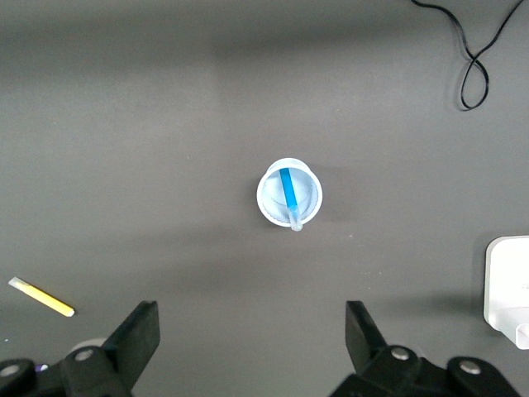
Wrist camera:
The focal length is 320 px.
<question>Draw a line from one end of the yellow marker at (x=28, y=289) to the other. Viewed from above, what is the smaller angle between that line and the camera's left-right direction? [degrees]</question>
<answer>30</answer>
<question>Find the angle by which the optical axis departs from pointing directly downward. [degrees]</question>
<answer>12</answer>
